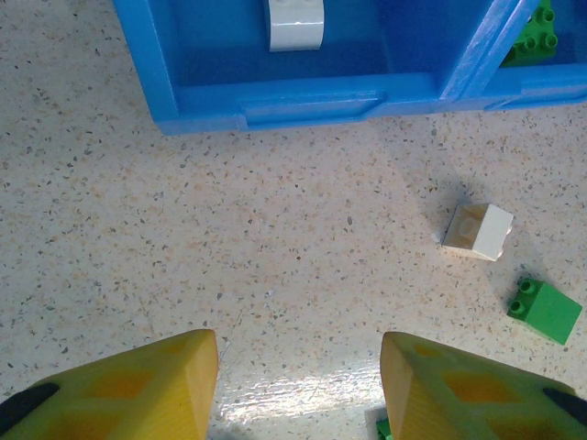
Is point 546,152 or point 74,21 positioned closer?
point 74,21

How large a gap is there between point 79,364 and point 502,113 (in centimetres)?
32.0

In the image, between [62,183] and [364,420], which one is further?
[364,420]

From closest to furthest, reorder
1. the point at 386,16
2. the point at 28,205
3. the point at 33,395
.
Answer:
the point at 33,395
the point at 28,205
the point at 386,16

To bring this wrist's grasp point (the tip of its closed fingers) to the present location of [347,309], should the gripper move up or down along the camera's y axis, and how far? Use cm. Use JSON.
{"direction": "down", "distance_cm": 2.5}

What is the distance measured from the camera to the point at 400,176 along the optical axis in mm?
239

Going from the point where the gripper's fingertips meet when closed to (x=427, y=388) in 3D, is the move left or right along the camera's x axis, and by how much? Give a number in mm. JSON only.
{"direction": "right", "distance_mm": 22}

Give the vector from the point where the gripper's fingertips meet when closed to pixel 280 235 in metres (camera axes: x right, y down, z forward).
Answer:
(-0.010, -0.024, 0.132)

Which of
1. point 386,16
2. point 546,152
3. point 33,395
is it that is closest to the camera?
point 33,395

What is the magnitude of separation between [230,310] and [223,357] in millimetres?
30

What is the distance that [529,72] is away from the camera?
0.632ft

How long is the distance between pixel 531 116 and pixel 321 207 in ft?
0.563

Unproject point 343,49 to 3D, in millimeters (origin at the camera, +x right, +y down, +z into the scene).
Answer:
(32, -108, 227)

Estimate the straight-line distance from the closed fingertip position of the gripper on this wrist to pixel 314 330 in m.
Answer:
0.142

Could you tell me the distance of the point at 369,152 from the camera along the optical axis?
0.235 meters

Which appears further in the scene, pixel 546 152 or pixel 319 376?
pixel 546 152

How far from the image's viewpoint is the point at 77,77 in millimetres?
203

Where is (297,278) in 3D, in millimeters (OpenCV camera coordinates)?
(3, 37, 227)

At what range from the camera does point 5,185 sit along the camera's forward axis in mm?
197

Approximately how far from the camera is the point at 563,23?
0.839 ft

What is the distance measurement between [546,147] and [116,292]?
0.309 meters

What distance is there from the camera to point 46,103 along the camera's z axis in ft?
0.655

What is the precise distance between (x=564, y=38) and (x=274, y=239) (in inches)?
10.01

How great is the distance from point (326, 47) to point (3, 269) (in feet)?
0.757

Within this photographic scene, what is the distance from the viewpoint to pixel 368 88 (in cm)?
17.6

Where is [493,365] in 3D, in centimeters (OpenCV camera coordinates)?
(4.0, 2.9, 7.0)

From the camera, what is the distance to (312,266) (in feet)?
0.751
